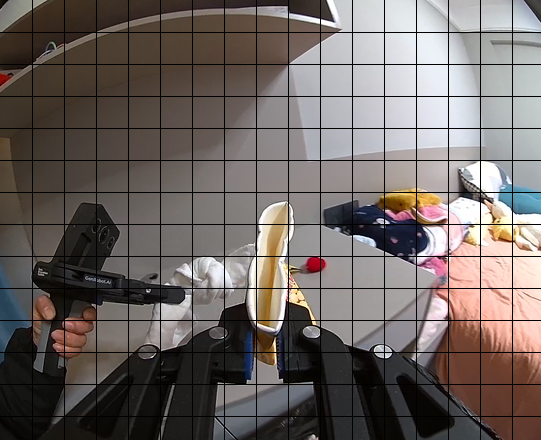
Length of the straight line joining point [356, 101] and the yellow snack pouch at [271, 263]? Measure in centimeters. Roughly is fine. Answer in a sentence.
That's roughly 92 centimetres.
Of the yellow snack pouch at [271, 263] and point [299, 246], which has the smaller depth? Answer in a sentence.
I'd say the yellow snack pouch at [271, 263].
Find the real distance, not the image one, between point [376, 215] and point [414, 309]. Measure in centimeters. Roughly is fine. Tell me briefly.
Approximately 42 centimetres.
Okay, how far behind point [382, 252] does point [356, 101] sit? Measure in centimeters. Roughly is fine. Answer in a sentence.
It's 26 centimetres farther away.
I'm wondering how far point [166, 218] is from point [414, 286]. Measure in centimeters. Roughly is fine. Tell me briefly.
Somewhere around 66 centimetres.
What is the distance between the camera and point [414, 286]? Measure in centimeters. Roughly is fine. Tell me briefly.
Around 38 centimetres.
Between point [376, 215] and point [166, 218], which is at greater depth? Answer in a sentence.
The farther one is point [376, 215].
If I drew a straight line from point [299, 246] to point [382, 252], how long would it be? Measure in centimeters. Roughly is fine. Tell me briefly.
Estimated: 24 centimetres.
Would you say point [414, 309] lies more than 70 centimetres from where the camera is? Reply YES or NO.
NO
